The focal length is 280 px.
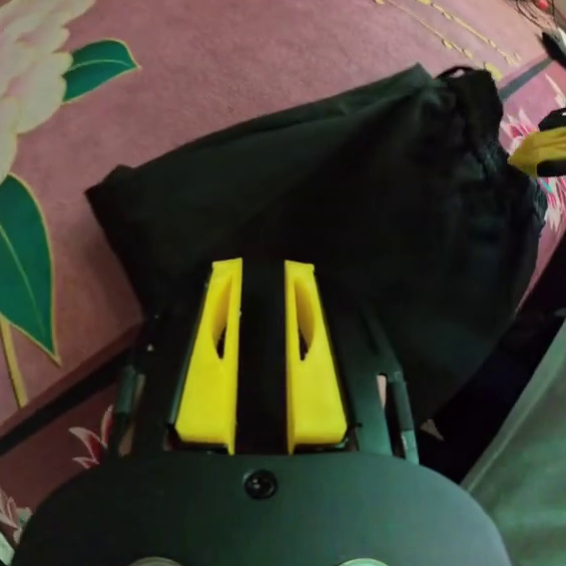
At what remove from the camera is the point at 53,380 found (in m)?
0.21

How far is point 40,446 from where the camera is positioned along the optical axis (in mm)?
199

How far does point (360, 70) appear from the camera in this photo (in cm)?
27.1

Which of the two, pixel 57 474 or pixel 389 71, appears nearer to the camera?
pixel 57 474

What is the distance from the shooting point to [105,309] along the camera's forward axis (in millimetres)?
220

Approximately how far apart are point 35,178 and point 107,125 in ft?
0.34

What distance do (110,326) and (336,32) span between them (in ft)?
1.44

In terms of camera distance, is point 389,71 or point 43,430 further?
point 389,71

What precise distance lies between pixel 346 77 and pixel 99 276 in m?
0.34

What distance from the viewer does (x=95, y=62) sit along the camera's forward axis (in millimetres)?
238

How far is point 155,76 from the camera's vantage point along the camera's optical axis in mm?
244

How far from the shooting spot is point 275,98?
25.5 cm

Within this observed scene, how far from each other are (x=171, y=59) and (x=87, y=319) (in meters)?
0.30

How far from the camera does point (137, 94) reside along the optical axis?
0.24 m

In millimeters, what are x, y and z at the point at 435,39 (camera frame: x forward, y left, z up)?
(294, -248, 371)

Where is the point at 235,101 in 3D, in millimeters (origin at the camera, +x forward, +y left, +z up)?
(250, 48, 188)

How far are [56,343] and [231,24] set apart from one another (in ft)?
1.40

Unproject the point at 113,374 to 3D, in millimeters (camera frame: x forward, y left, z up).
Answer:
(214, 150, -84)

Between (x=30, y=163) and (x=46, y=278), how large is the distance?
0.483 ft

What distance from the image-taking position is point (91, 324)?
0.713 feet
